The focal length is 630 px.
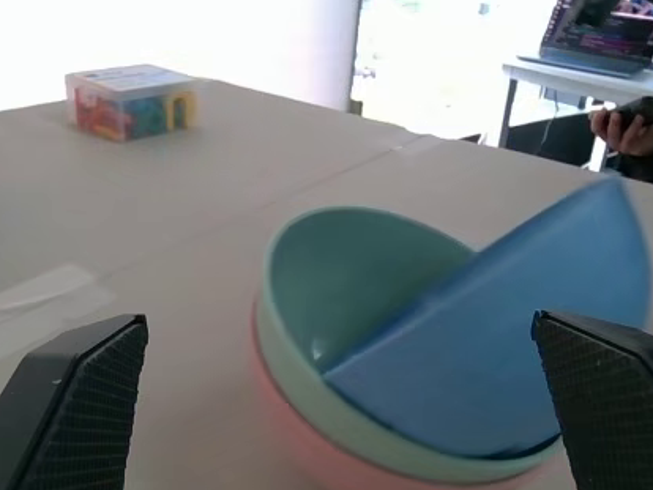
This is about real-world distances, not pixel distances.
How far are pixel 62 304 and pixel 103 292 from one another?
2.6 cm

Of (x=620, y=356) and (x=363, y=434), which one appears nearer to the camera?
(x=620, y=356)

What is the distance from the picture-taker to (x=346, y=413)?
0.629 feet

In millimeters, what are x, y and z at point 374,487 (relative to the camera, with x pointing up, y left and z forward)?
(-81, -16, 204)

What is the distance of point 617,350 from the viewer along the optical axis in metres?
0.08

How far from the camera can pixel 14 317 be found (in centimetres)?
34.9

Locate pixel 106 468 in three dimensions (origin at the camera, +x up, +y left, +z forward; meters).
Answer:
(-0.029, 0.029, 0.078)

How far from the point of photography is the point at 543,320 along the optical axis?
0.10m

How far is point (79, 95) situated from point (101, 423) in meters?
0.67

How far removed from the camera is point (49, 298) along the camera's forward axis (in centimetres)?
36.9

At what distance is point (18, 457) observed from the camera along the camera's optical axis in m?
0.06

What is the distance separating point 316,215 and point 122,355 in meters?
0.18

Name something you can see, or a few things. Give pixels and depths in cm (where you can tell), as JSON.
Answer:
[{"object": "green bowl", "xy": [336, 278]}, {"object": "blue bowl", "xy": [502, 333]}, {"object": "pink bowl", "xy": [360, 475], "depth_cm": 20.3}]

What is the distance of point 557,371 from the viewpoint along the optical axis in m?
0.10

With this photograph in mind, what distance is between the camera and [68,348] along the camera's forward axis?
7.8 cm

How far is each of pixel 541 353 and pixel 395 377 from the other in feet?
0.29

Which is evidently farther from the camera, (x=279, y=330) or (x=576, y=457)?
(x=279, y=330)

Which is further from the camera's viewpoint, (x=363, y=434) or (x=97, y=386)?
(x=363, y=434)
